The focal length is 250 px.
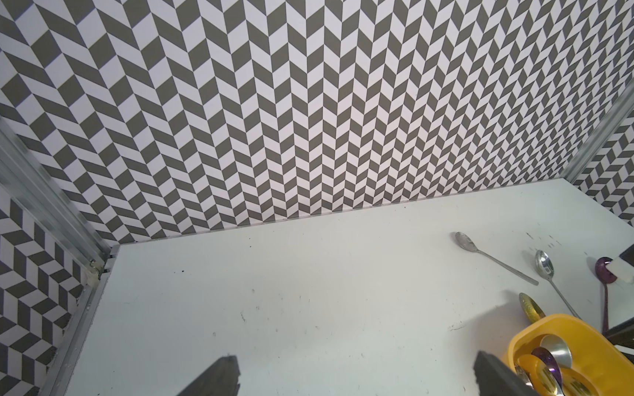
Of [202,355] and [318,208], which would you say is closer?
[202,355]

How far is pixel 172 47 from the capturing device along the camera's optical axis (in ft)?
1.104

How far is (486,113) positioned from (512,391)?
57.5cm

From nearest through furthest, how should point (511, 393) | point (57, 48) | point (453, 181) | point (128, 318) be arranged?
point (511, 393) < point (57, 48) < point (128, 318) < point (453, 181)

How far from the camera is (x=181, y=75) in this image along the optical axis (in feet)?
1.168

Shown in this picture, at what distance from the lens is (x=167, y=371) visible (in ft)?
1.066

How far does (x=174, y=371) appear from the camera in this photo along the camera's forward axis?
32.4 centimetres

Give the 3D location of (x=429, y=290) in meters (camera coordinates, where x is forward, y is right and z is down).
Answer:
(0.409, 0.197, 0.152)

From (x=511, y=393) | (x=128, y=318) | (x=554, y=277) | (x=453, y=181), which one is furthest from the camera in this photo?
(x=453, y=181)

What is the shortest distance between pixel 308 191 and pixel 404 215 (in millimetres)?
227

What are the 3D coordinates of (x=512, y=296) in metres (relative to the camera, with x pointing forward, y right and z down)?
(0.403, 0.350, 0.164)

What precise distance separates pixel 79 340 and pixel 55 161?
0.238 m

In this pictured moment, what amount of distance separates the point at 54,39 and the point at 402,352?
0.554 m

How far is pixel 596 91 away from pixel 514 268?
45.2cm

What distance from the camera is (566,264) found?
45.6 centimetres

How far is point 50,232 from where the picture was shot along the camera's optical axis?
0.403 meters

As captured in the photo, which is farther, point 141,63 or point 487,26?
point 487,26

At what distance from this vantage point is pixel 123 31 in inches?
12.59

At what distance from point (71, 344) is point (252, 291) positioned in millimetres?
251

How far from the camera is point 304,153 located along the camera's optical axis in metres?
0.461

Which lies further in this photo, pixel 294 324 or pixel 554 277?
pixel 554 277

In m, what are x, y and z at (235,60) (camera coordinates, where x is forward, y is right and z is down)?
(0.357, -0.107, -0.172)

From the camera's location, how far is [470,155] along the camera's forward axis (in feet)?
1.826
